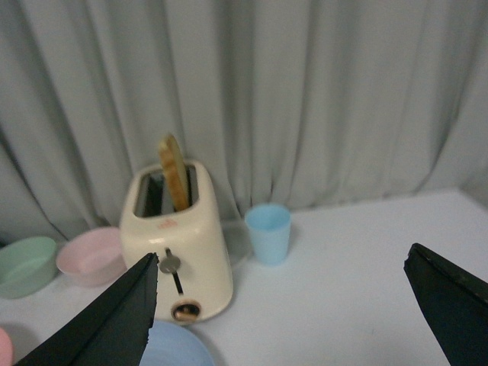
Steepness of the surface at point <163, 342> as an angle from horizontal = 43 degrees
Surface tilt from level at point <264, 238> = 84 degrees
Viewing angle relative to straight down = 60 degrees
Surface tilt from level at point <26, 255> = 61 degrees
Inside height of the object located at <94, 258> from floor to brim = 4.2cm
